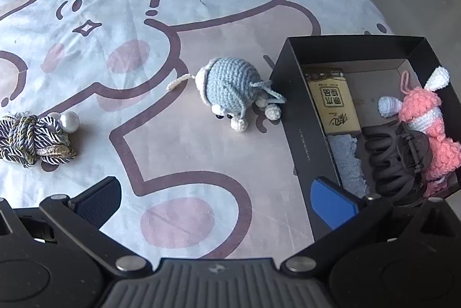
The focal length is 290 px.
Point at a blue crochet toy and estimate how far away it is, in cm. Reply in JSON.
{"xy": [236, 89], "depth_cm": 23.5}
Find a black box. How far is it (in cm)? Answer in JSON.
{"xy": [297, 135], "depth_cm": 24.3}
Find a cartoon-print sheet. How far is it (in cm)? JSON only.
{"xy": [101, 4], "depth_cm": 33.1}
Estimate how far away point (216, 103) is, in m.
0.248
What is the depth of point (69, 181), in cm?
23.0
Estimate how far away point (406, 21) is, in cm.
64.9
